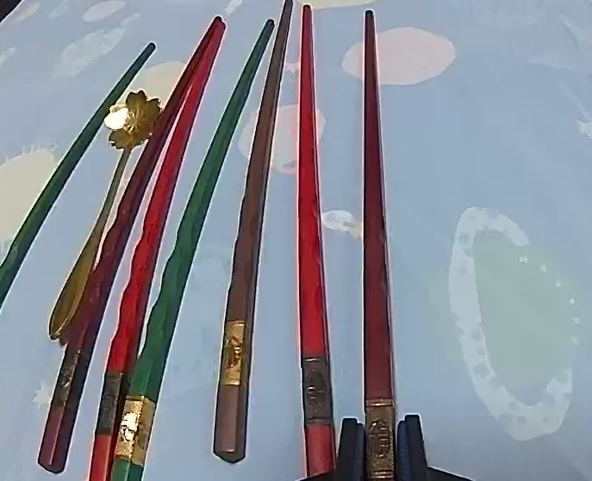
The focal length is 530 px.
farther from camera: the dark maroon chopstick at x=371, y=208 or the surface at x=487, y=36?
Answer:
The surface at x=487, y=36.
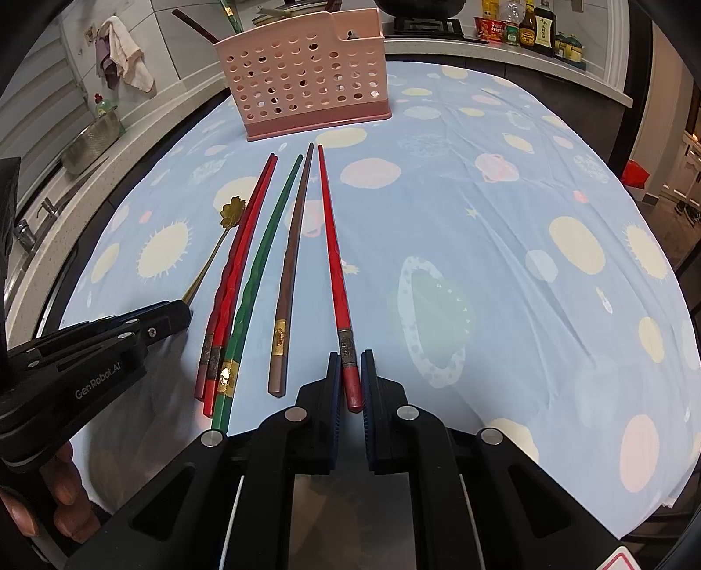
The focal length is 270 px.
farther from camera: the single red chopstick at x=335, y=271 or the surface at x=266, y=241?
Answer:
The surface at x=266, y=241.
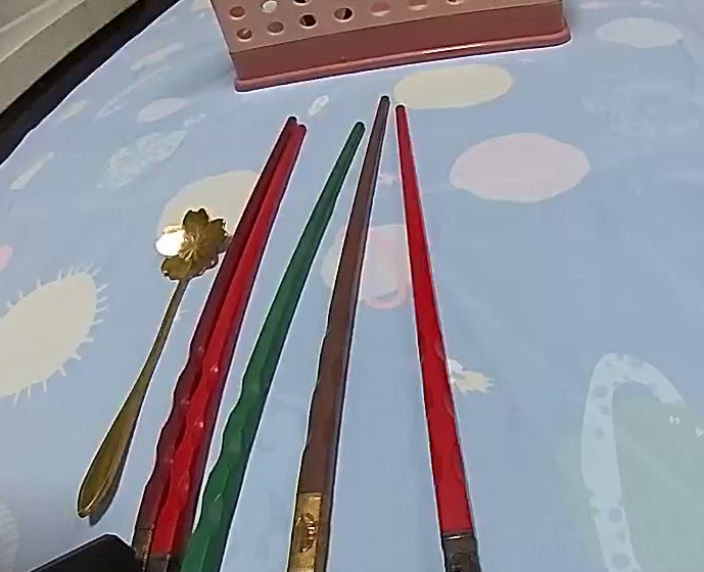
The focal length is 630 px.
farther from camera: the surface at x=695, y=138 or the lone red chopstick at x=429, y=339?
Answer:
The surface at x=695, y=138.
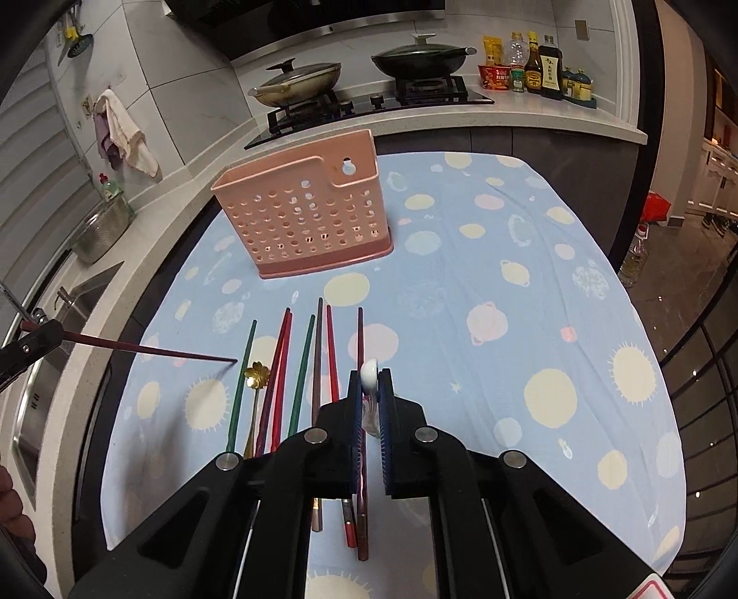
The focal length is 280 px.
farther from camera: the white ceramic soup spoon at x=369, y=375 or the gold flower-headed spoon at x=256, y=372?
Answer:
The gold flower-headed spoon.
